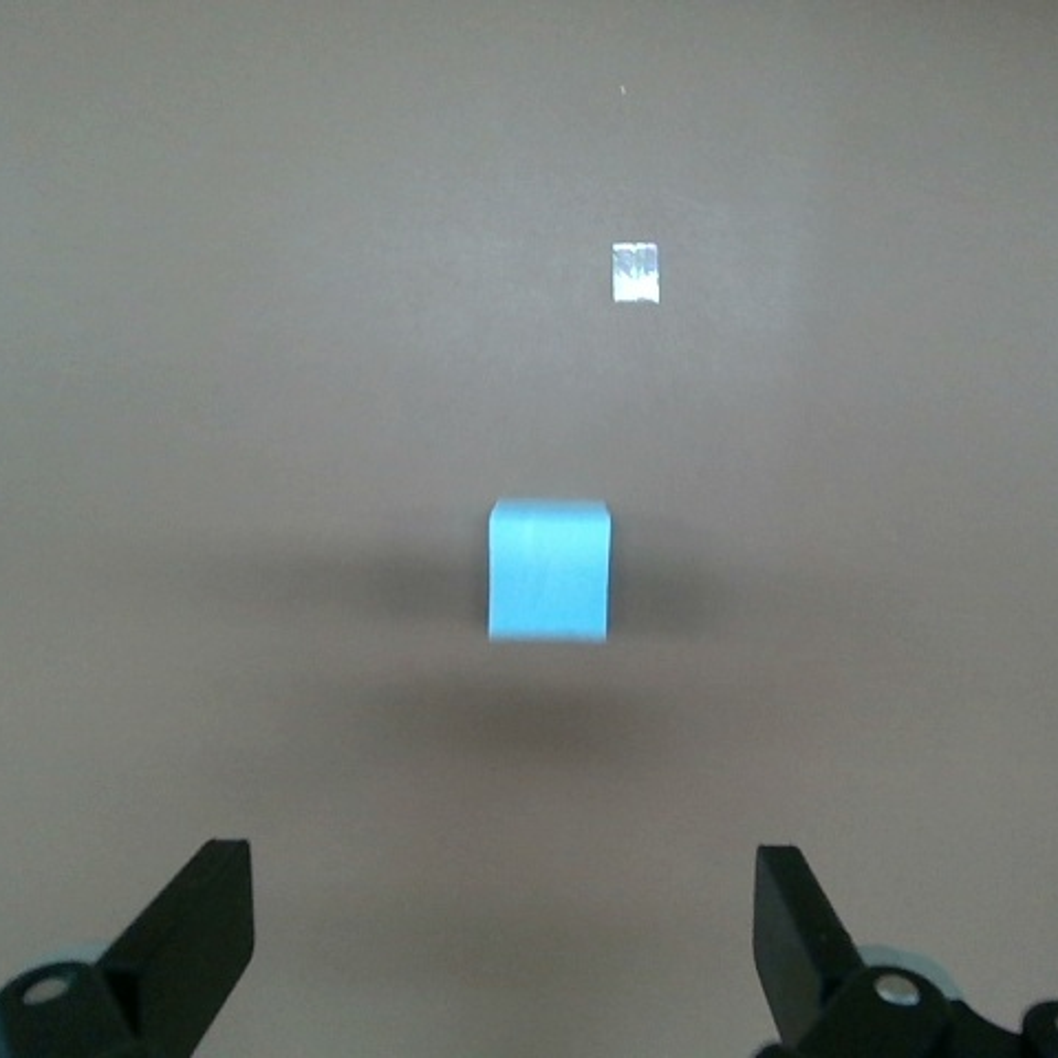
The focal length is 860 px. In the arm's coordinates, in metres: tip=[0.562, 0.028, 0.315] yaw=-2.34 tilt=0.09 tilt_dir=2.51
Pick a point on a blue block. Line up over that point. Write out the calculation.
Blue block: pixel (549, 545)
Going straight down, the gripper lands at: (532, 567)
Gap right in the picture ~ 0.009 m
Gap up in the picture ~ 0.011 m
Picture right, in the arm's axes = (cos(yaw), sin(yaw)) = (cos(-2.34), sin(-2.34)) = (-0.696, -0.718)
Picture up, in the arm's axes = (-sin(yaw), cos(yaw)) = (0.718, -0.696)
Move = gap right * picture right + gap up * picture up = 0.009 * (-0.696, -0.718) + 0.011 * (0.718, -0.696) = (0.002, -0.014) m
New position = tip + move = (0.562, 0.028) + (0.002, -0.014) = (0.564, 0.014) m
Distance to move = sqrt(0.002**2 + (-0.014)**2) = 0.014 m
Already lined up (within 0.02 m)? 0.014 < 0.02, so yes
